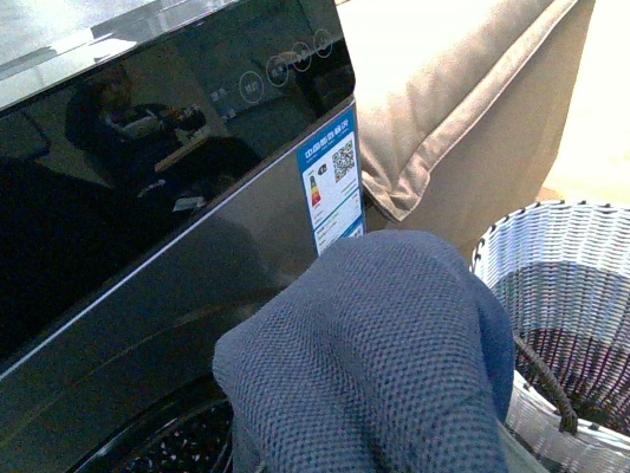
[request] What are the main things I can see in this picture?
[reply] Washing machine, energy label, dark blue-grey cloth, woven basket, beige cushioned furniture
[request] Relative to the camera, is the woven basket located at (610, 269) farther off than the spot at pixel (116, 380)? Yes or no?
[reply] Yes.
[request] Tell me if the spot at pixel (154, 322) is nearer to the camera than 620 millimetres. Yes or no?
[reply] Yes.
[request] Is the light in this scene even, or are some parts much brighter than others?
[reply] Uneven, with bright and dark areas
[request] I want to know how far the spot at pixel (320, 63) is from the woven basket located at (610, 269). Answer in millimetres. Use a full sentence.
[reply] A straight line from the spot at pixel (320, 63) to the woven basket located at (610, 269) would be 758 millimetres long.
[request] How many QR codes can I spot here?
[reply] One
